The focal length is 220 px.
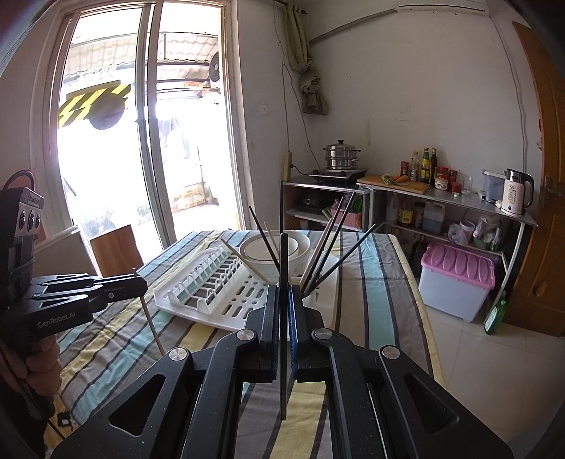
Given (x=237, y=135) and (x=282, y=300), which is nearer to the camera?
(x=282, y=300)

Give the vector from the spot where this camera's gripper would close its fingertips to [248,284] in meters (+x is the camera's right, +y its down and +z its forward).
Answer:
(-0.074, 0.068, 0.346)

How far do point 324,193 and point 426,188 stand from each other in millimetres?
793

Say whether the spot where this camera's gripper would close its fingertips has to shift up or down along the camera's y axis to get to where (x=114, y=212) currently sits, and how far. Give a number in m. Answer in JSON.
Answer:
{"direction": "up", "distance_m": 0.190}

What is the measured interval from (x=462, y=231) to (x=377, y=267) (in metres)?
1.156

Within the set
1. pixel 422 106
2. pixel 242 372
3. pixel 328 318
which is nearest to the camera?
pixel 242 372

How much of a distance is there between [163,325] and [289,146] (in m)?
1.616

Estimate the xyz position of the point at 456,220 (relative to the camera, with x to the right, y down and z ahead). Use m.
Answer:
(1.278, -0.123, 1.196)

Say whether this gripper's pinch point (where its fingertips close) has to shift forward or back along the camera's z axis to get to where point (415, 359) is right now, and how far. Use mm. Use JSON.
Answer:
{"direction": "forward", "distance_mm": 116}

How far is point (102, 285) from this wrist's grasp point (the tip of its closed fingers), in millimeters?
148

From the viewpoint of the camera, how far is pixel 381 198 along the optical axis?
4.534 feet

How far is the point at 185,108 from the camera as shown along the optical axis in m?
2.450

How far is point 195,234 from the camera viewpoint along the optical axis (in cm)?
78.8

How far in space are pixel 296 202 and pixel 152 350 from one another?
1665mm

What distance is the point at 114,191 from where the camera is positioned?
101.1 cm

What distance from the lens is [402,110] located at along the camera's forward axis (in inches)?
48.95

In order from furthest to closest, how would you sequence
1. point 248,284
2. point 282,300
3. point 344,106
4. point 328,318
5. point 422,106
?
point 344,106
point 422,106
point 248,284
point 328,318
point 282,300

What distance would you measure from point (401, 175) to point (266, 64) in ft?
4.284

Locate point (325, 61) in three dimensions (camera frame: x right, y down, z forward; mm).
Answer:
(394, -1569, 1445)

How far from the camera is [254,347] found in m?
0.075

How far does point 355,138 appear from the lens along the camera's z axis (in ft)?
5.302

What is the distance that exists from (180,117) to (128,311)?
2.783 metres

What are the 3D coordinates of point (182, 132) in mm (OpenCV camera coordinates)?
(-1201, -1269, 2237)

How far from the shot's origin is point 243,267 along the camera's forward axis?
0.528m

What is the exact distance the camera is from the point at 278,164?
1.647m

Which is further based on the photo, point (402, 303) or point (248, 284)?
point (248, 284)

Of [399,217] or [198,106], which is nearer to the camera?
[399,217]
